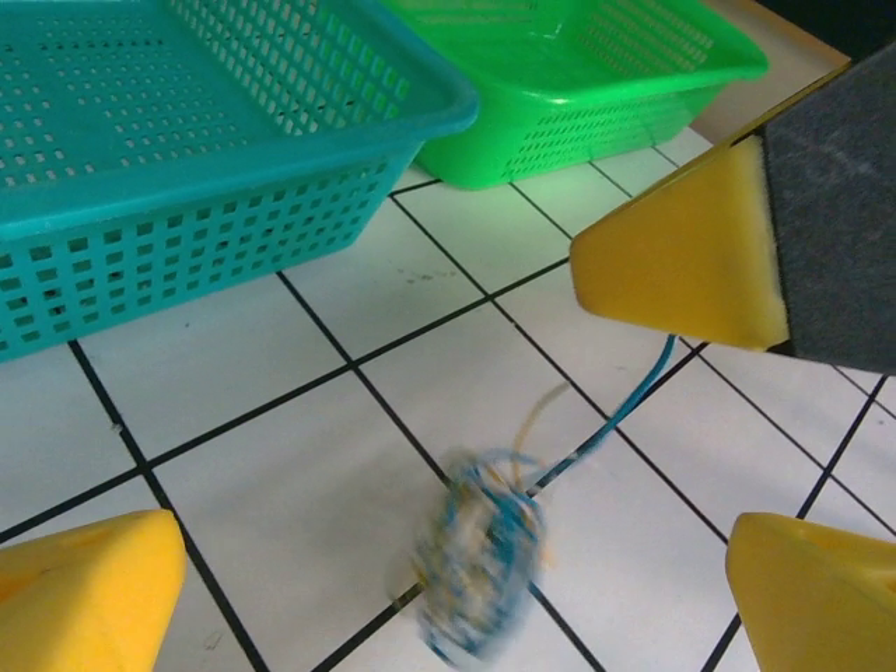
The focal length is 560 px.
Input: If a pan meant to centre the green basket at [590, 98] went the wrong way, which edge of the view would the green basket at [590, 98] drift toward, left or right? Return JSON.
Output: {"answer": "right"}
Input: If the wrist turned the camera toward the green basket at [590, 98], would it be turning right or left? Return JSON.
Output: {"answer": "right"}
